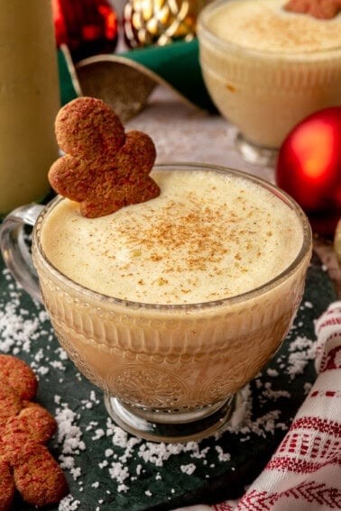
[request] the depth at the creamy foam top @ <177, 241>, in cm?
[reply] 40.4cm
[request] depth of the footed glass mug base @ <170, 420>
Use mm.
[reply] 428mm
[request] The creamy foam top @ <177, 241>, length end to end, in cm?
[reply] 8.7cm
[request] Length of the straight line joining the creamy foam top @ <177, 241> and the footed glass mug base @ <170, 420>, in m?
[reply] 0.068m
